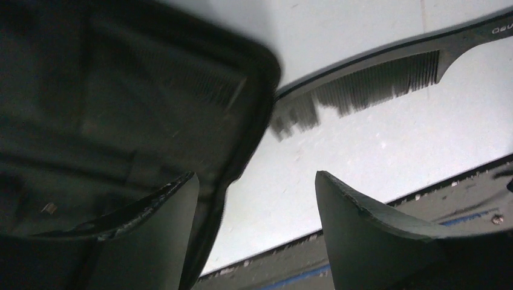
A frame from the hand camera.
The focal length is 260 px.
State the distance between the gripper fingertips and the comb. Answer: Around 4 inches.
